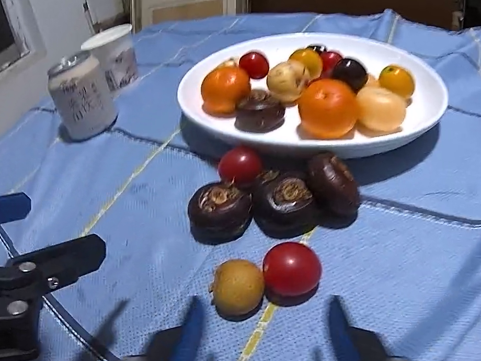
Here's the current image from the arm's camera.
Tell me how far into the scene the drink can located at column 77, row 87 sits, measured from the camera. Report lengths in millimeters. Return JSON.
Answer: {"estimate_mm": 266}
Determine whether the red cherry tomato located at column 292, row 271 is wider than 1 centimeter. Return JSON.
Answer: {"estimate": true}
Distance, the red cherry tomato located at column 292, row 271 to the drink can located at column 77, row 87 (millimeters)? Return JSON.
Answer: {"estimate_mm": 283}
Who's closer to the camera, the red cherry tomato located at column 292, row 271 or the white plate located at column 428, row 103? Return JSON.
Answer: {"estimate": "red cherry tomato"}
